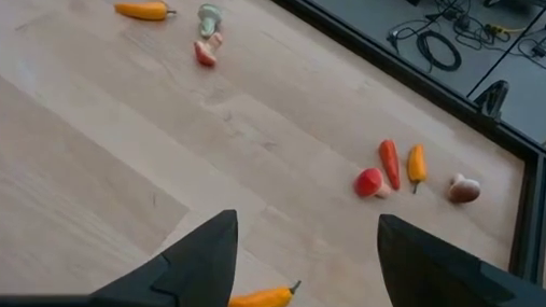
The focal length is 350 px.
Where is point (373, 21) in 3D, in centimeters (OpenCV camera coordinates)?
(58.1, -76.7, 203.7)

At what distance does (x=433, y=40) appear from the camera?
2080mm

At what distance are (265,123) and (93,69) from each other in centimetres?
17.5

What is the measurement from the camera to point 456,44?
2126 millimetres

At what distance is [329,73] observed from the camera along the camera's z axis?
1.395 ft

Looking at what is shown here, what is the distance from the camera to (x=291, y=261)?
28.8 centimetres

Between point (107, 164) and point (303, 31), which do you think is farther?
point (303, 31)

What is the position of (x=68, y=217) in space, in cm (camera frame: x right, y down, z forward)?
(-15.5, 4.8, 26.4)

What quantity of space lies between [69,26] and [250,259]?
300 millimetres

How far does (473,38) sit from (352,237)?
239.3 cm

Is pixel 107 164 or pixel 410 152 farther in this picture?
pixel 410 152

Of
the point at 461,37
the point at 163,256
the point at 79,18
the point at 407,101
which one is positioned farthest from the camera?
the point at 461,37

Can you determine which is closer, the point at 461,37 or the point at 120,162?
the point at 120,162

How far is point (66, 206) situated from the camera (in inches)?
10.57

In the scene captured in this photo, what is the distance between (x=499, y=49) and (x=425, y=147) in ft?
7.656

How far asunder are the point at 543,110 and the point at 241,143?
231.2cm

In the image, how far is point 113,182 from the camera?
0.288 metres

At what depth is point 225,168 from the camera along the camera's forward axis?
1.050 ft

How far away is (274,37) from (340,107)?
0.123 m

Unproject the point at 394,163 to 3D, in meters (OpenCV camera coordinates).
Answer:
(0.126, 0.010, 0.359)

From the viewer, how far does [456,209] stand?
360 millimetres

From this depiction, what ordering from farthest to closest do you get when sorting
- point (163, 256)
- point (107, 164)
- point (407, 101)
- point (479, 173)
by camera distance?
1. point (407, 101)
2. point (479, 173)
3. point (107, 164)
4. point (163, 256)

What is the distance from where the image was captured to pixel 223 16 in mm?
432
